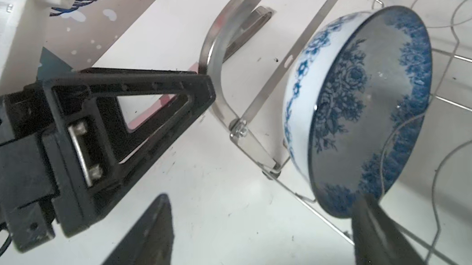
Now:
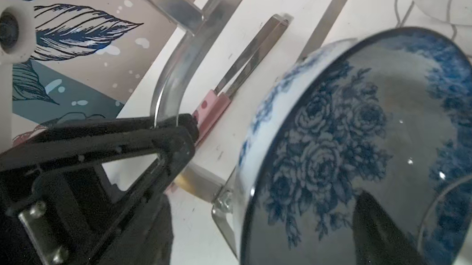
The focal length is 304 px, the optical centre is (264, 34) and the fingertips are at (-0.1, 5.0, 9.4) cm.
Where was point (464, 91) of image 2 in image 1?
[422, 60]
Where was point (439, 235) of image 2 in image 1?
[394, 154]
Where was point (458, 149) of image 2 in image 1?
[411, 100]
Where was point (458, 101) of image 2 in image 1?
[417, 67]
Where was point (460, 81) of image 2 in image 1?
[421, 52]
